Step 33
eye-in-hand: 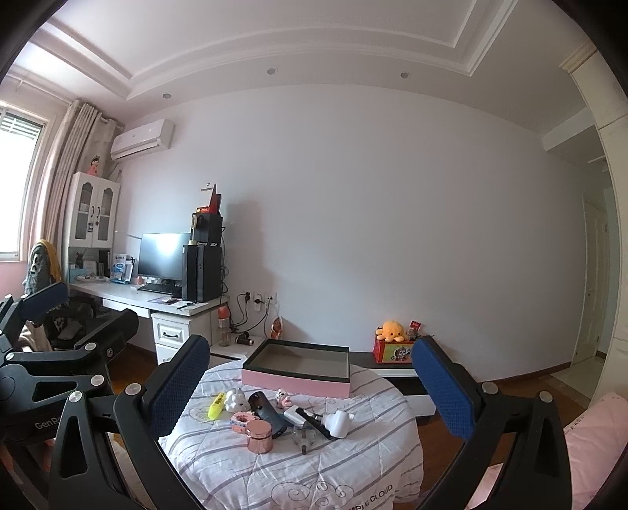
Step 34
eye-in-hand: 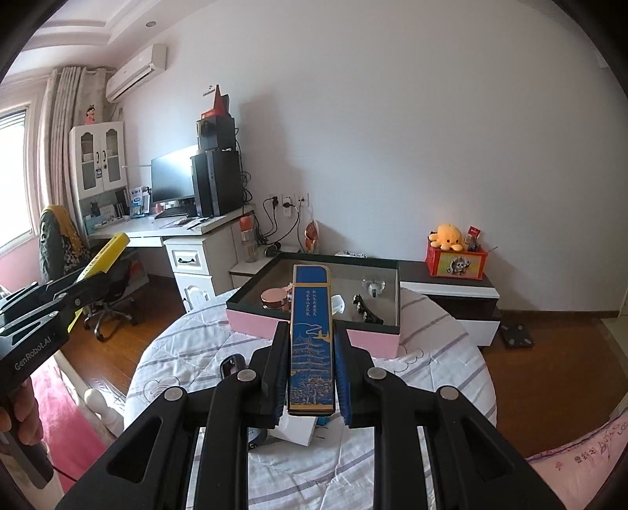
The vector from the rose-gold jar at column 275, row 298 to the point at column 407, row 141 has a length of 1.2 m.
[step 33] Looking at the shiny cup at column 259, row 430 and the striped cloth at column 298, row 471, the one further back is the shiny cup.
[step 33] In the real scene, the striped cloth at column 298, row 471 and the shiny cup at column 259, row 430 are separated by 0.1 m, point to point.
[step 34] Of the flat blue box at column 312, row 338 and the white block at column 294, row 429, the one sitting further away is the white block.
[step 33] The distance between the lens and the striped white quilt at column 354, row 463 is 0.3 m.
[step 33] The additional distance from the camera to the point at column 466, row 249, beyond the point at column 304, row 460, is 1.3 m.
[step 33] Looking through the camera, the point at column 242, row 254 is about 1.7 m away.
